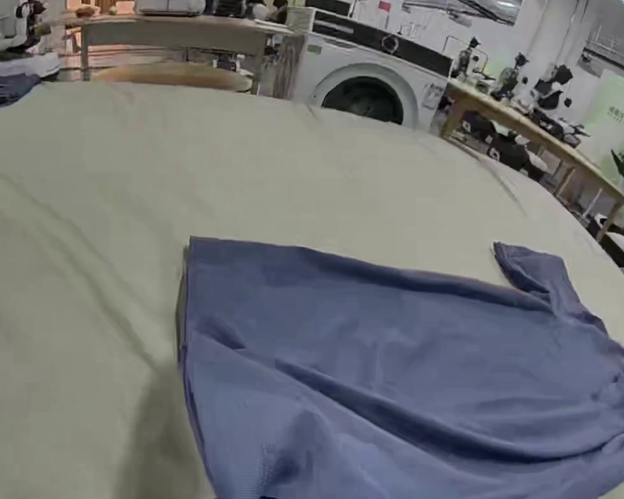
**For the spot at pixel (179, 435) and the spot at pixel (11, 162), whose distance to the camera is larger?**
The spot at pixel (11, 162)

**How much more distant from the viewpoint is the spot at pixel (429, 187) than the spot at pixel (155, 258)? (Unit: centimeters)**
Approx. 37.1 cm

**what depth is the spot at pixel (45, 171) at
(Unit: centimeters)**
Approx. 37.5 cm

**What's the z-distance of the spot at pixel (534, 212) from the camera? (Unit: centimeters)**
Approx. 86.9 cm

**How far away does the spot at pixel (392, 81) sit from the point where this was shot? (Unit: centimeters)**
Approx. 137.1 cm

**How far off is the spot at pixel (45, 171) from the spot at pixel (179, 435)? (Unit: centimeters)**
Approx. 38.5 cm

